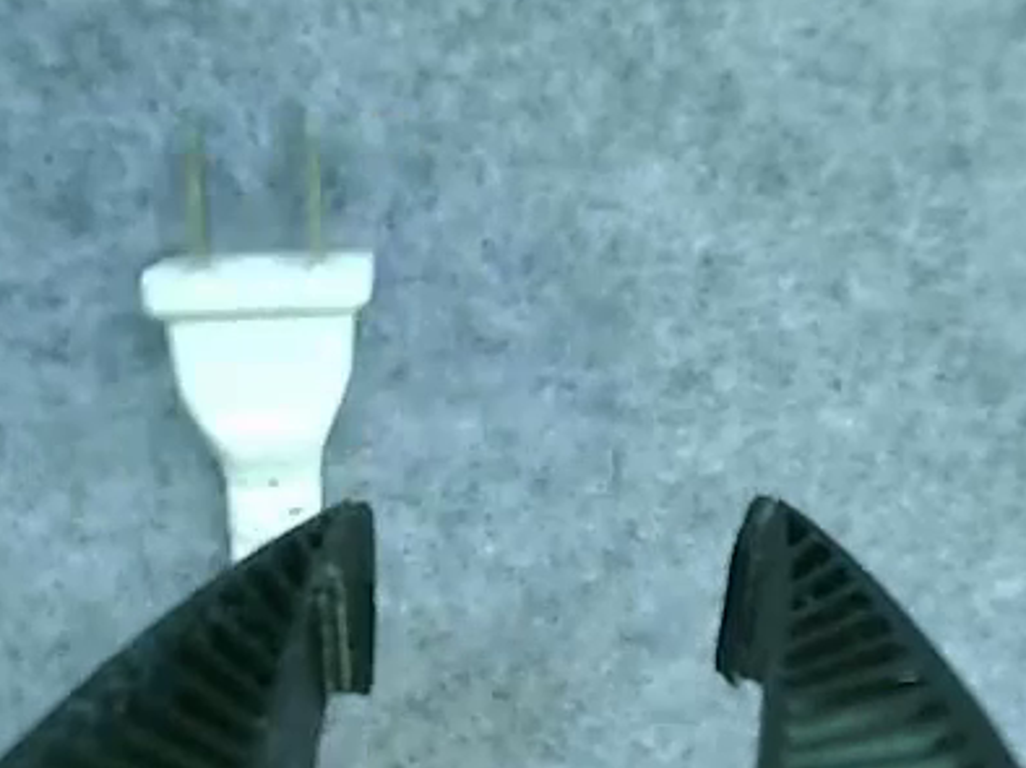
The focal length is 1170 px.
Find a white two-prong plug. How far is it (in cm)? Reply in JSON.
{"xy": [256, 321], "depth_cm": 13.5}
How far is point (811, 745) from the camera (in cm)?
8.9
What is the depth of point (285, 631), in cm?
10.3
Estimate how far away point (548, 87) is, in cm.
13.1
